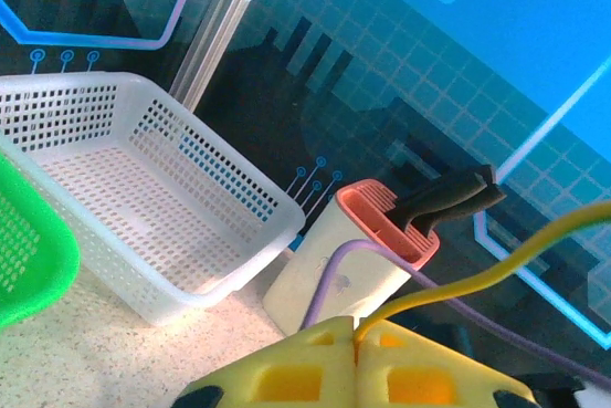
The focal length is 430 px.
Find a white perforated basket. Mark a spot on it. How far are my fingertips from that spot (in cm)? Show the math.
Where the fingertips would meet: pixel (356, 343), depth ≈ 9.3 cm
White perforated basket: pixel (175, 219), depth ≈ 60.7 cm
Forward = object depth - fingertip depth = 60.7 - 9.3 = 51.4 cm
Right of the fingertips ≈ -24.9 cm
Down from the fingertips ≈ 1.4 cm
Total distance = √(forward² + right² + down²) = √(51.4² + (-24.9)² + 1.4²) = 57.1 cm
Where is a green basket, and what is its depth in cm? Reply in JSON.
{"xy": [37, 247], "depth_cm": 38.2}
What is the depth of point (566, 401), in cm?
26.9
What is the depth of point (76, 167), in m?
0.571
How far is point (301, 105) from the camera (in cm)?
71.4
